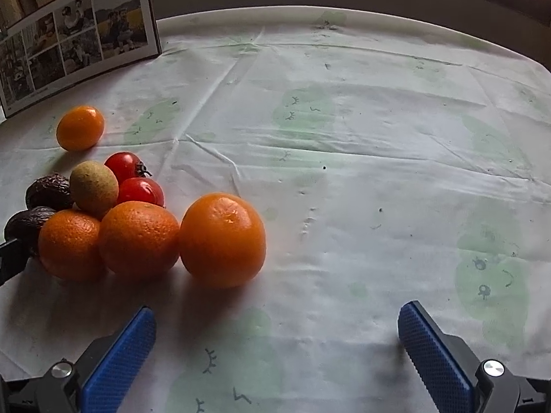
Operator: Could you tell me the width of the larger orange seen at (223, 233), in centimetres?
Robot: 3.5
